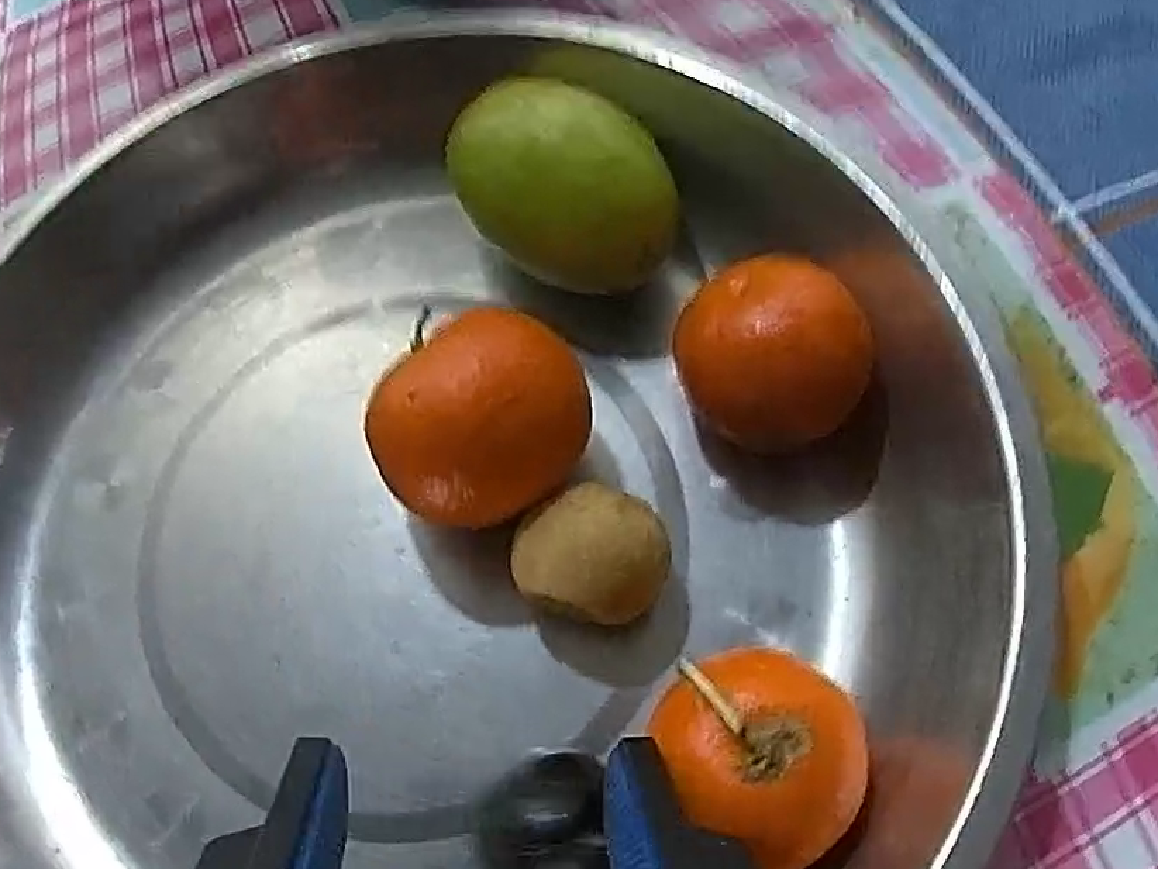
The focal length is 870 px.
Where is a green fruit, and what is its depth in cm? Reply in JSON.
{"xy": [561, 180], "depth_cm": 14.8}
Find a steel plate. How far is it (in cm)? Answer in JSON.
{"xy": [138, 561], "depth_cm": 17.8}
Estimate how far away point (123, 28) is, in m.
0.245
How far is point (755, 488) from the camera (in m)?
0.156
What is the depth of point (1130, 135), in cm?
16.3
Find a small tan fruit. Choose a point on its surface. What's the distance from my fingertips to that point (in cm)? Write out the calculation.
Where the fingertips would meet: at (475, 779), depth ≈ 12.9 cm
Small tan fruit: at (593, 548), depth ≈ 13.7 cm
Forward = object depth - fingertip depth = 13.7 - 12.9 = 0.8 cm
Right of the fingertips ≈ 1.9 cm
Down from the fingertips ≈ -3.5 cm
Total distance = sqrt(forward^2 + right^2 + down^2) = sqrt(0.8^2 + 1.9^2 + (-3.5)^2) = 4.1 cm
